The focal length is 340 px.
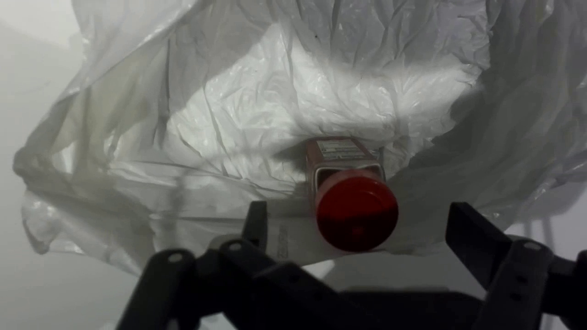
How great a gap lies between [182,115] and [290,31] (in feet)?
0.338

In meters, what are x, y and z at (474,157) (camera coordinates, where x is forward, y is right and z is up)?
(0.266, 0.142, 0.008)

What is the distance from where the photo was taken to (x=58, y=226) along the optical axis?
0.165 meters

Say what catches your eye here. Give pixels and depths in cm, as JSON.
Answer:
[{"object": "red-capped bottle", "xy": [350, 194], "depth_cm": 17.3}]

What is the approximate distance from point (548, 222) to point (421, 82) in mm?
185

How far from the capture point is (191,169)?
0.247 m

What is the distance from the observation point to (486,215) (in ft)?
0.645

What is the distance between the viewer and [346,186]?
0.564 feet

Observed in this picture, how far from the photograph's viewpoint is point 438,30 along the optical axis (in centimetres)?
25.1

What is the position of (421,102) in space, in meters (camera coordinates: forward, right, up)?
(0.264, 0.099, 0.050)

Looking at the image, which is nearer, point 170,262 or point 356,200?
point 170,262

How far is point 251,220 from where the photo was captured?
0.136 metres

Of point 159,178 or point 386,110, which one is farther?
point 386,110

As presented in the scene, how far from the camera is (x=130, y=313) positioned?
0.085 metres

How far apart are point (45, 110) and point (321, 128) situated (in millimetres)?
213

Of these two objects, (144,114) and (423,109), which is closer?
(144,114)

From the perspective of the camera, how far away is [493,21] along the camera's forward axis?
25.2 centimetres

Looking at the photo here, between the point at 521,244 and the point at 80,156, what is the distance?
22.2cm
